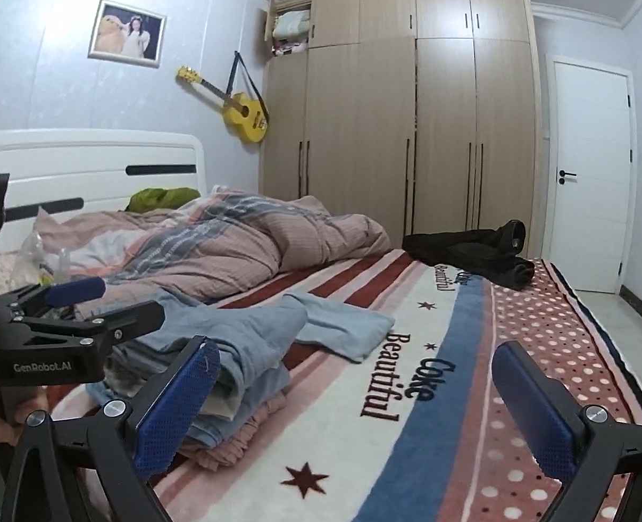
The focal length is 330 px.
Which sits in front relative to the camera, the spot at pixel 490,273 or the spot at pixel 152,291? Return JSON.
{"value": "spot at pixel 152,291"}
Range to the spot at pixel 374,137 in m? Round it. Return JSON.
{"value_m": 2.2}
Determine the distance from the spot at pixel 490,273 to the spot at pixel 214,129. Answer in m. Round it. Return JSON.
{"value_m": 2.0}
